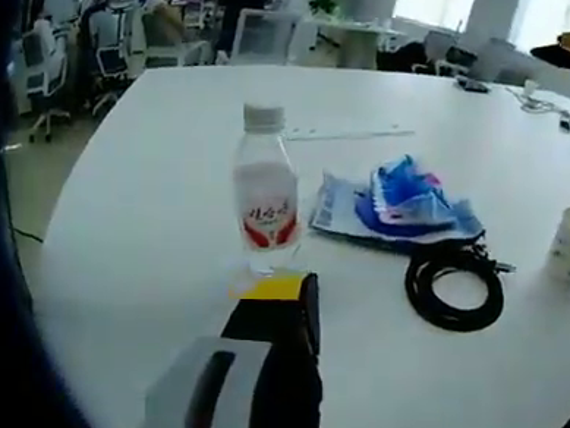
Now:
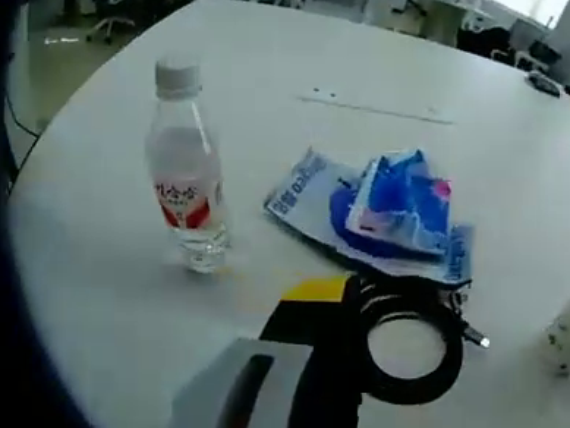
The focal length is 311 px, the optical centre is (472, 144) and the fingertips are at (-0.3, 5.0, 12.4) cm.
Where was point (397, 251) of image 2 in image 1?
[423, 227]
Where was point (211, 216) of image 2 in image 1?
[296, 229]
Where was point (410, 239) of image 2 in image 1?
[431, 216]
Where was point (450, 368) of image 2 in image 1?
[496, 297]
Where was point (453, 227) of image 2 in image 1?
[456, 203]
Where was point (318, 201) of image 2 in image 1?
[347, 211]
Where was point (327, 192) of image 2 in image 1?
[351, 203]
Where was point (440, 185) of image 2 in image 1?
[430, 178]
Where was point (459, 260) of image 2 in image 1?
[468, 222]
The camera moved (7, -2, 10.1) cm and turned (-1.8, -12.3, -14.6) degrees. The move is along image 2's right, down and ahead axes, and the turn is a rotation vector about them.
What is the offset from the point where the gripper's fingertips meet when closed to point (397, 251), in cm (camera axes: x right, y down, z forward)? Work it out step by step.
Match in image 1: (423, 227)
Lens distortion: small
Corrected for the turn = (423, 227) rotated by (1.8, 12.3, 14.6) degrees = (472, 209)
Shift in x = 472 - 397 = 75 px
Pixels from centre = 472 - 472 = 0 px
Depth = (focal length * move right - pixels from centre * move ahead) / shift = (311 * 7 - 0 * 10.1) / 75 = (2177 - 0) / 75 = 2177 / 75 = 29.0 cm
Right of the camera: about -7.4 cm
Down from the camera: about 10.7 cm
From the fingertips = (right, down, depth) - fingertips = (-7.4, 10.7, 29.0) - (-0.3, 5.0, 12.4) = (-7.1, 5.7, 16.6) cm
Between the fingers? no
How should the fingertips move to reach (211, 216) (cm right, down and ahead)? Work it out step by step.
Match in image 1: (296, 229)
Lens distortion: too large to triangulate
Depth by eye: about 15.2 cm
Right of the camera: about -17.9 cm
Down from the camera: about 4.9 cm
From the fingertips = (right, down, depth) - fingertips = (-17.9, 4.9, 15.2) - (-0.3, 5.0, 12.4) = (-17.6, -0.1, 2.8) cm
Between the fingers? no
